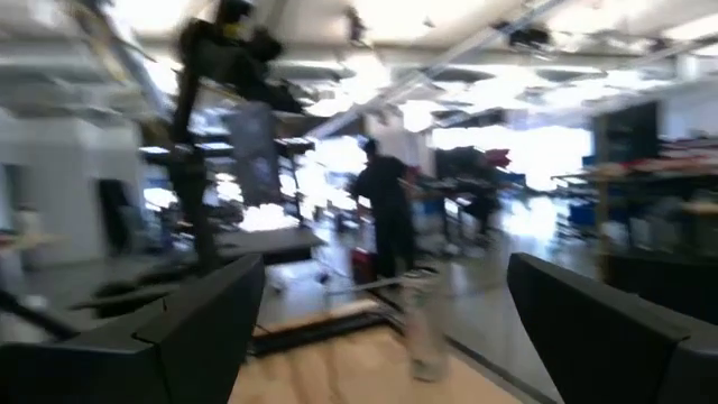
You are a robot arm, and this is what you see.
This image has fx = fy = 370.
Compared with the fingertips, the canned beverage sits off to the side by 0.083 m right.
Looking down the gripper's axis, the fingertips are behind the canned beverage by 0.332 m.
To point straight at the canned beverage, the robot's hand shifts in its camera picture down.
